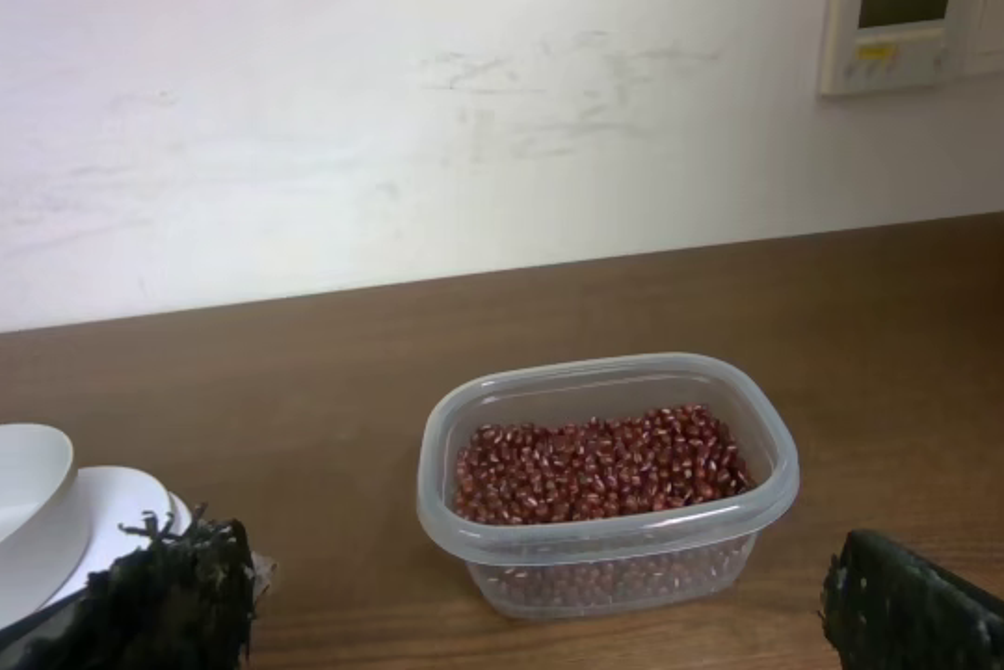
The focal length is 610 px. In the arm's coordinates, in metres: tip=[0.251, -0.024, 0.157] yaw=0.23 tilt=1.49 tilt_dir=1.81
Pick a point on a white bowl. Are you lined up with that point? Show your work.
White bowl: pixel (15, 579)
Spot straight below the gripper: below the image
Offset right in the image ~ -0.225 m
Offset up in the image ~ 0.093 m
Image right, in the arm's axes = (cos(yaw), sin(yaw)) = (cos(0.23), sin(0.23)) = (0.974, 0.228)
Image up, in the arm's axes = (-sin(yaw), cos(yaw)) = (-0.228, 0.974)
Move = offset right * image right + offset up * image up = -0.225 * (0.974, 0.228) + 0.093 * (-0.228, 0.974) = (-0.240, 0.039) m
Target = tip + move = (0.251, -0.024) + (-0.240, 0.039) = (0.011, 0.015) m
Length of the move = sqrt((-0.240)**2 + 0.039**2) = 0.243 m
Lined up (within 0.02 m)? 0.243 >= 0.02, so no
